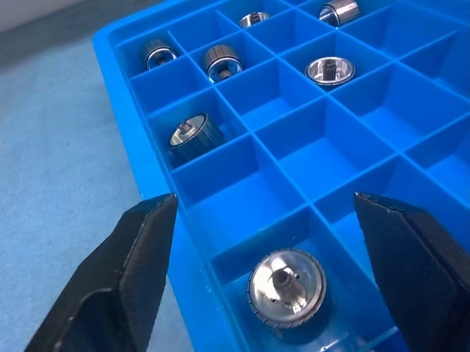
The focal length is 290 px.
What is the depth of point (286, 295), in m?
0.120
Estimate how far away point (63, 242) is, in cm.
20.2
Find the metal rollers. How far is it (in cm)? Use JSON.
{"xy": [287, 287], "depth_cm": 12.1}
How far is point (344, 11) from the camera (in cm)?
23.3
